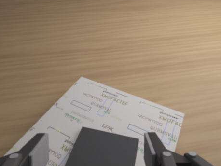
How far does the TCP still need to travel forward to reach the level of the tile in inches? Answer in JSON.
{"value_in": 1.6}
